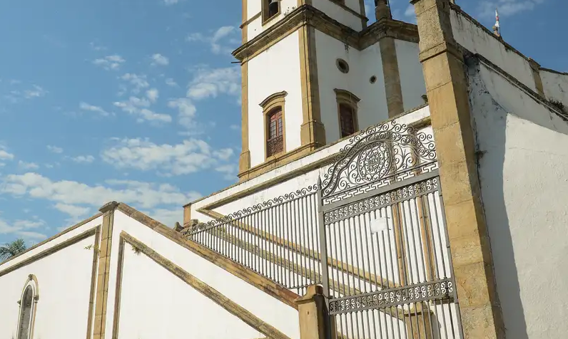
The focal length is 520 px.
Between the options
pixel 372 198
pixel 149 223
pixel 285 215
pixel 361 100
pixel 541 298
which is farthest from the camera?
pixel 361 100

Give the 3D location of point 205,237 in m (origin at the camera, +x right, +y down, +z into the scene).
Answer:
(-1.62, 1.40, 10.72)

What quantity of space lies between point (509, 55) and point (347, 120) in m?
10.9

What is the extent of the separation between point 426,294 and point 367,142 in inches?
83.4

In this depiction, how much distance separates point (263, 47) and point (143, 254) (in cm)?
1219

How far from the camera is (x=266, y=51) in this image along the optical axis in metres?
20.4

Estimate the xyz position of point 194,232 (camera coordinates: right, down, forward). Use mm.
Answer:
(-1925, 1353, 11124)

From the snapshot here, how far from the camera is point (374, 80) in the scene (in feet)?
65.4

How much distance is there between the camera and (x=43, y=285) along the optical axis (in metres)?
13.9

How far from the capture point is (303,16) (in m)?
19.2

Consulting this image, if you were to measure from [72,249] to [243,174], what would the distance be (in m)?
7.48

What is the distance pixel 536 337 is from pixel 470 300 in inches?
25.5

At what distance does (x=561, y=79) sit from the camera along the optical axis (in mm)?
9700

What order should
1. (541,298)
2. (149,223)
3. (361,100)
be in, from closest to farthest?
(541,298) < (149,223) < (361,100)

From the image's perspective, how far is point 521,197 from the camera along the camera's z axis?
5.76 m

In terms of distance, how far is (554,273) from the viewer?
5.42 meters

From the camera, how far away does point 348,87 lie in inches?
777

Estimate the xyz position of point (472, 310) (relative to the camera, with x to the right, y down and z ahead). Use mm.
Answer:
(1864, 1416, 5471)

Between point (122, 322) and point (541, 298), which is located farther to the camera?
point (122, 322)

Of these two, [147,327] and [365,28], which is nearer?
[147,327]

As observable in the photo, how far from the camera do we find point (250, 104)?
20.2 m

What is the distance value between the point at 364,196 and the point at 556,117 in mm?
3260

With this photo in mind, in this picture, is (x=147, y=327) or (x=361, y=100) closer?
(x=147, y=327)
